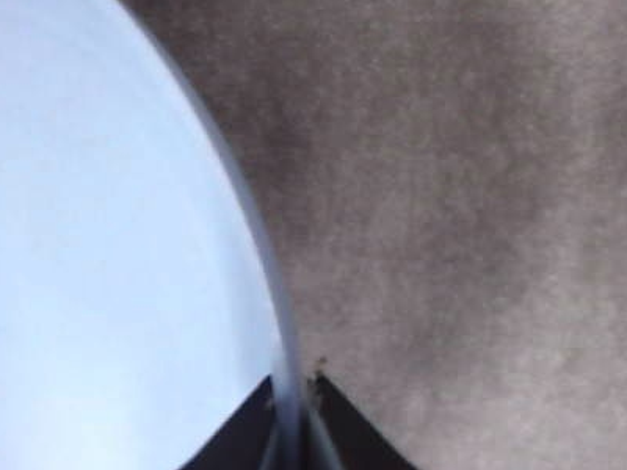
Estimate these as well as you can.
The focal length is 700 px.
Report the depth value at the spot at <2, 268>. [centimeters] 18.3
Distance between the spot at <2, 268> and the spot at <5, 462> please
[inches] 2.2
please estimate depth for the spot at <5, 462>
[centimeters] 19.3
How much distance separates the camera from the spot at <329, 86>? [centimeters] 23.1
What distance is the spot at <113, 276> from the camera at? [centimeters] 16.5
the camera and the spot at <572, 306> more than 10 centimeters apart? Yes
